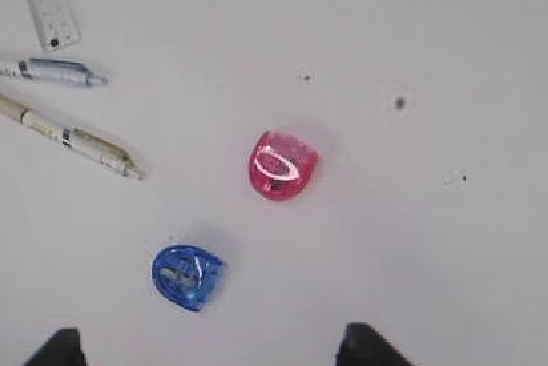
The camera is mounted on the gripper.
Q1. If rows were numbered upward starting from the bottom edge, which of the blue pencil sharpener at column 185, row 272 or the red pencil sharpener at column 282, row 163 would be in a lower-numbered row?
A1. the blue pencil sharpener

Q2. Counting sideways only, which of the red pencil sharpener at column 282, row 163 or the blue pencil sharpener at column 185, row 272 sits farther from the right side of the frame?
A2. the blue pencil sharpener

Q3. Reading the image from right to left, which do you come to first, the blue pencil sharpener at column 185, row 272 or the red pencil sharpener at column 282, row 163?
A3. the red pencil sharpener

